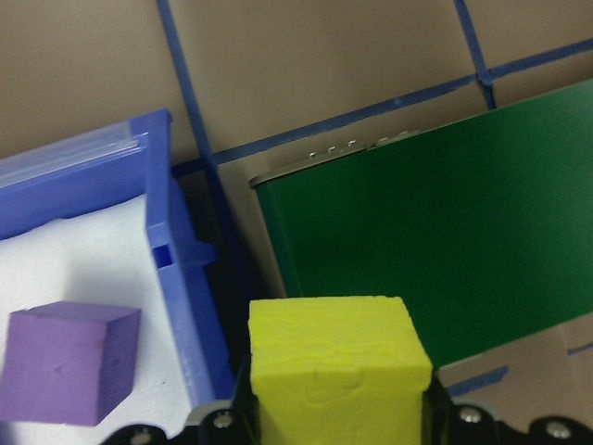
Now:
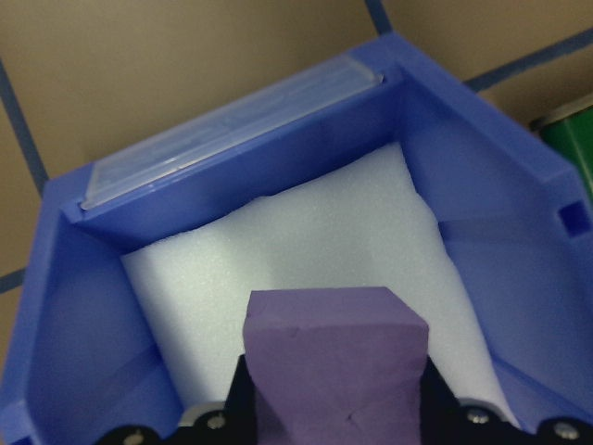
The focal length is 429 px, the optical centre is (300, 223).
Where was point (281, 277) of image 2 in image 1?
[69, 282]
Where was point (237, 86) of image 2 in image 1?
[69, 131]
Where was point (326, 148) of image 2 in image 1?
[105, 188]
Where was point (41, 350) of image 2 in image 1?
out of view
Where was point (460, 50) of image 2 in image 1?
[245, 120]
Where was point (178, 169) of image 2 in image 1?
out of view
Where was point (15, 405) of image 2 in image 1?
out of view
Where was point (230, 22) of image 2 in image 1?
[69, 82]
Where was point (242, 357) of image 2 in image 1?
on the gripper
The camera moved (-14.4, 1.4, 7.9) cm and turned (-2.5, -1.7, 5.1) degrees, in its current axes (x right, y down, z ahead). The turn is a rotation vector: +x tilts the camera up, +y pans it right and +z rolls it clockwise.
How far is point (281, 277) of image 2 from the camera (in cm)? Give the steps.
Same point in image 1: (69, 282)
Lens distortion: small
With the camera's turn undone = (69, 282) rotated by (2.5, 1.7, -5.1) degrees = (92, 282)
Parallax in x = 92 - 281 = -189 px
Pixels from centre = 92 - 300 = -208 px
Depth = (focal length · move right - pixels from centre · move ahead) / parallax = (429 · (-14.4) - (-208) · 7.9) / (-189) = (-6177.6 - (-1643.2)) / (-189) = -4534.4 / (-189) = 24.0 cm
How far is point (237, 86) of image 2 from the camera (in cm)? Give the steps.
Same point in image 1: (69, 131)
Lens distortion: small
With the camera's turn undone = (69, 131) rotated by (2.5, 1.7, -5.1) degrees = (75, 133)
Parallax in x = 75 - 237 = -162 px
Pixels from centre = 75 - 300 = -225 px
Depth = (focal length · move right - pixels from centre · move ahead) / parallax = (429 · (-14.4) - (-225) · 7.9) / (-162) = (-6177.6 - (-1777.5)) / (-162) = -4400.1 / (-162) = 27.2 cm
